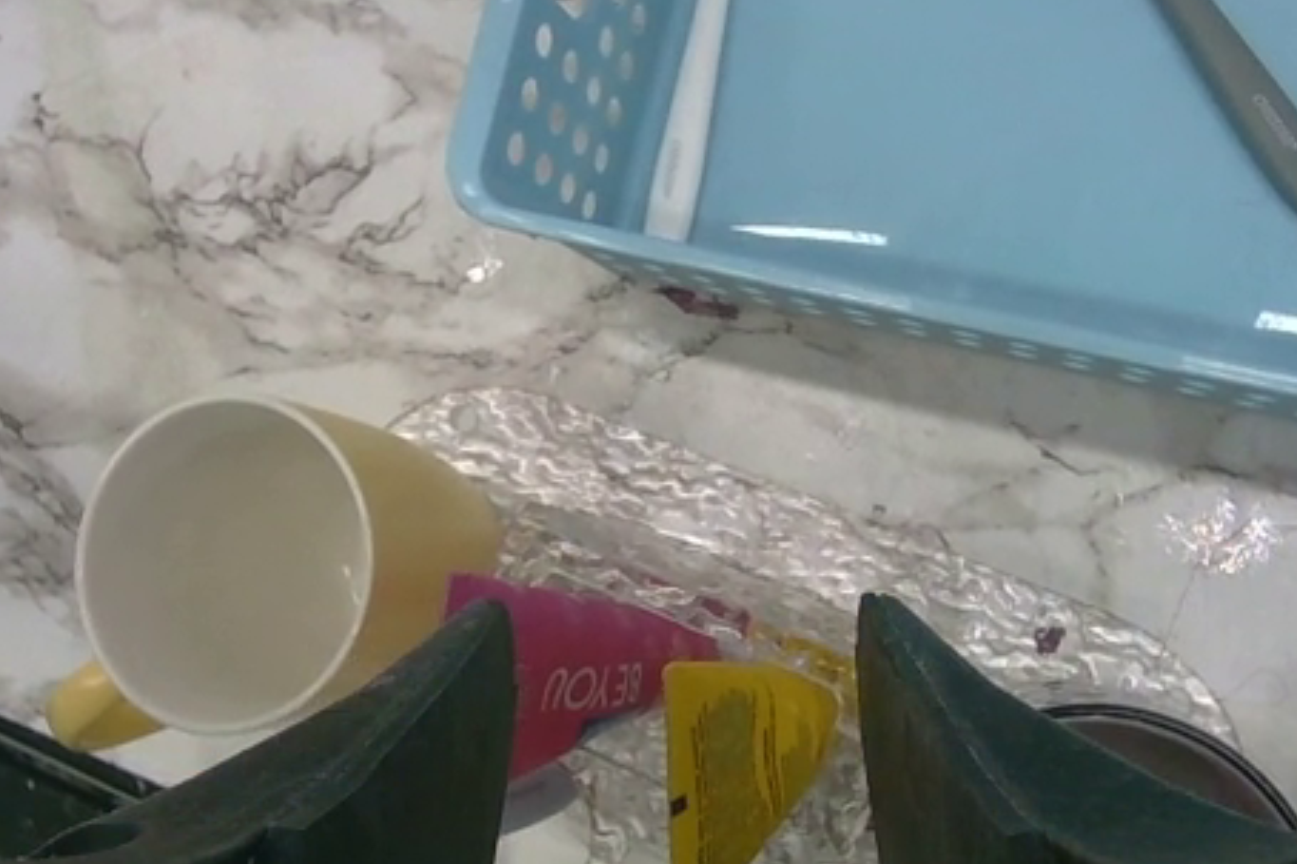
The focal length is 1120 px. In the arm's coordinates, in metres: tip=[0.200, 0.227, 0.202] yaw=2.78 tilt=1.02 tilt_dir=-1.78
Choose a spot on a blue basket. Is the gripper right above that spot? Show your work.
Blue basket: pixel (976, 152)
Where the gripper would land: (866, 625)
Error right in the picture: about 0.038 m
Error up in the picture: about 0.139 m
Picture right, in the arm's axes = (cos(yaw), sin(yaw)) = (cos(2.78), sin(2.78)) = (-0.935, 0.354)
Picture up, in the arm's axes = (-sin(yaw), cos(yaw)) = (-0.354, -0.935)
Move = error right * picture right + error up * picture up = 0.038 * (-0.935, 0.354) + 0.139 * (-0.354, -0.935) = (-0.085, -0.117) m
Goal = tip + move = (0.200, 0.227) + (-0.085, -0.117) = (0.115, 0.110) m
Length of the move = sqrt((-0.085)^2 + (-0.117)^2) = 0.145 m
Lined up (within 0.02 m)? 0.145 >= 0.02, so no
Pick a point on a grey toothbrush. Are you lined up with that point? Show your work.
Grey toothbrush: pixel (1267, 118)
Where the gripper would land: (866, 625)
Error right in the picture: about 0.117 m
Error up in the picture: about 0.135 m
Picture right, in the arm's axes = (cos(yaw), sin(yaw)) = (cos(2.78), sin(2.78)) = (-0.935, 0.354)
Picture up, in the arm's axes = (-sin(yaw), cos(yaw)) = (-0.354, -0.935)
Move = error right * picture right + error up * picture up = 0.117 * (-0.935, 0.354) + 0.135 * (-0.354, -0.935) = (-0.157, -0.085) m
Goal = tip + move = (0.200, 0.227) + (-0.157, -0.085) = (0.043, 0.142) m
Length of the move = sqrt((-0.157)^2 + (-0.085)^2) = 0.179 m
Lined up (within 0.02 m)? 0.179 >= 0.02, so no
